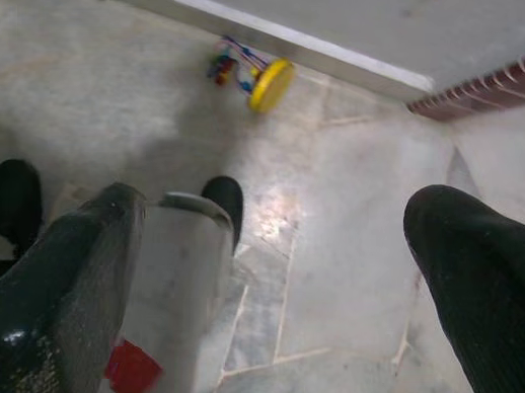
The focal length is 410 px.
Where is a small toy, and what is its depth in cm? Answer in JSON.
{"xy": [265, 80], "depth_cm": 54.1}
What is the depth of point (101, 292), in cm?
7.3
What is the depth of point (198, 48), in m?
0.624
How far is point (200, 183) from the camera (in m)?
0.637
